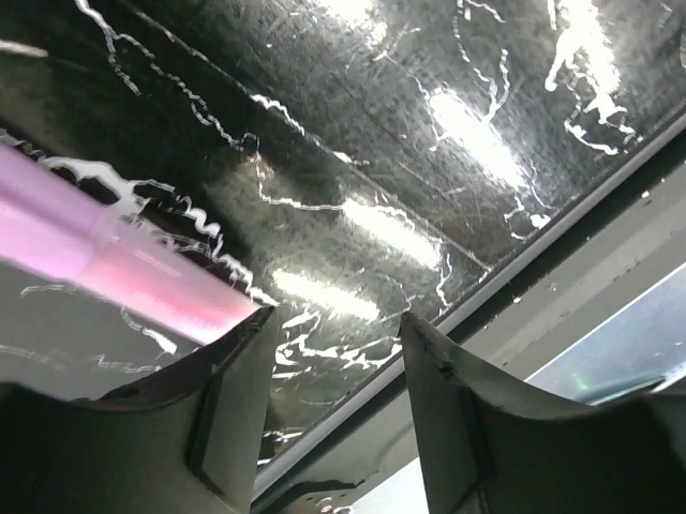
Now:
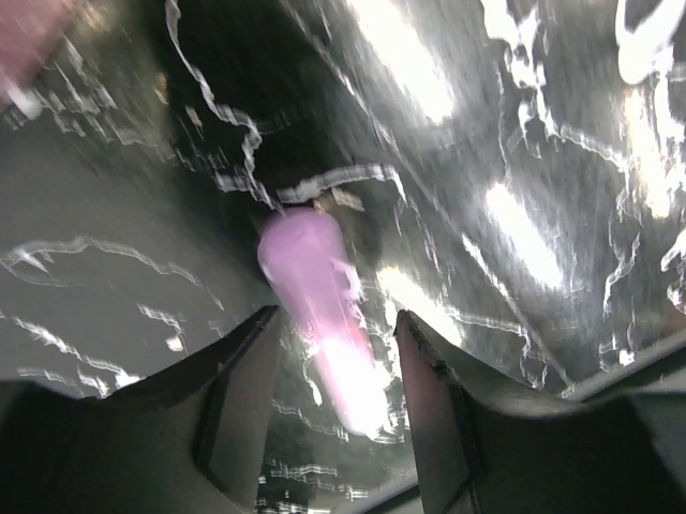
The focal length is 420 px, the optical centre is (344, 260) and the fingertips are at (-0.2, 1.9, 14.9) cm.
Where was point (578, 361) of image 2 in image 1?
[486, 239]
